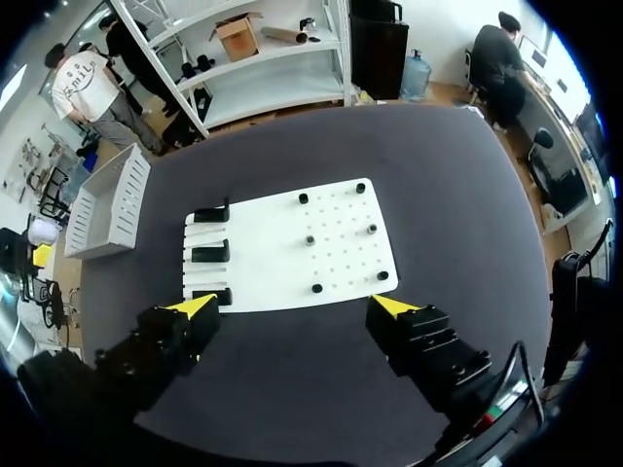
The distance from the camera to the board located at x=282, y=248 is 267 millimeters.
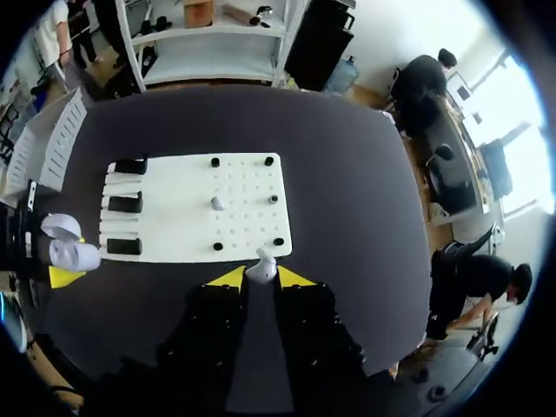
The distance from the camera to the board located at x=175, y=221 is 229 millimeters.
